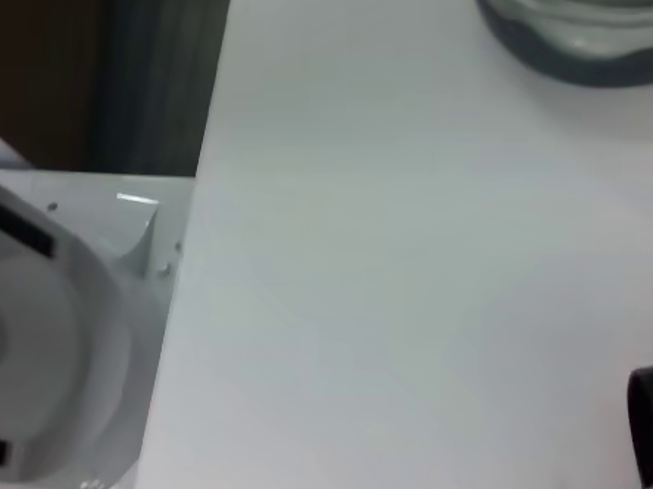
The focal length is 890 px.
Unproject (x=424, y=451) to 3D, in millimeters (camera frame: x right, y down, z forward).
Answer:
(24, 52, 223)

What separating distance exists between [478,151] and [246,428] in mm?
97

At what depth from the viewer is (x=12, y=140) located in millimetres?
1038

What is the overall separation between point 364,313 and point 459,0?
9.6 cm

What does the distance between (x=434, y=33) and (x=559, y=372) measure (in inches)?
4.06

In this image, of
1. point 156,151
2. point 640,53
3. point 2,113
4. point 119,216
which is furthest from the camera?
point 156,151

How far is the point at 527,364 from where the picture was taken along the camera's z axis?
223mm

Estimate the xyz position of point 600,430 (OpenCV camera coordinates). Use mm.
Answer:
(65, 45, 215)

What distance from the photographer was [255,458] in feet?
0.765

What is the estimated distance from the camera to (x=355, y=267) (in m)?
0.242

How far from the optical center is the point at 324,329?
0.784 feet

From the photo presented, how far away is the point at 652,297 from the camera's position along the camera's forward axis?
0.221 metres

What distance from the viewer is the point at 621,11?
19.6 centimetres

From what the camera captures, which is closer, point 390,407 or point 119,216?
point 390,407

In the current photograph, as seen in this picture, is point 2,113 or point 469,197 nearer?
point 469,197

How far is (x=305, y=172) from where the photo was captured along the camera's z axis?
255 mm

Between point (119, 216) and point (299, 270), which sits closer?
point (299, 270)

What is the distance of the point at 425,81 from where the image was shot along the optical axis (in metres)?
0.254

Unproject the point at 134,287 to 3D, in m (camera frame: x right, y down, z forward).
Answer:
(-0.174, 0.039, 0.807)

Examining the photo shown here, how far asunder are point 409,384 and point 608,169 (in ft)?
0.250

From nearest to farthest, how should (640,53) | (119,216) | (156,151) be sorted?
(640,53), (119,216), (156,151)

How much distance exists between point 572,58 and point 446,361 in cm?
8.2

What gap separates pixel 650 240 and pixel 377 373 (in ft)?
0.252
